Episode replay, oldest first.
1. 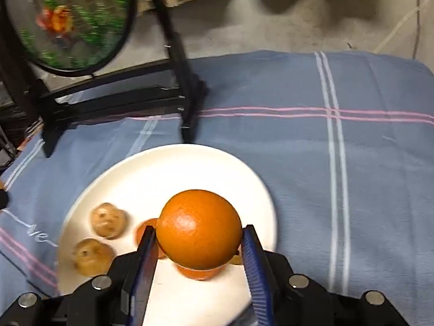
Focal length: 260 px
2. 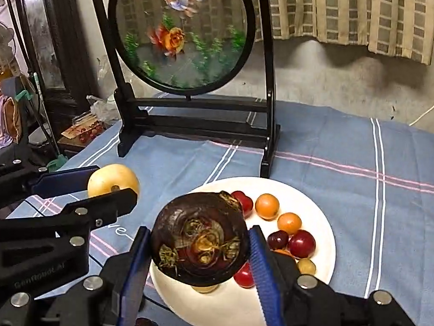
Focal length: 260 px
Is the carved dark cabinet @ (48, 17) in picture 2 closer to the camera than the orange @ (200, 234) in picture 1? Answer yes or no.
no
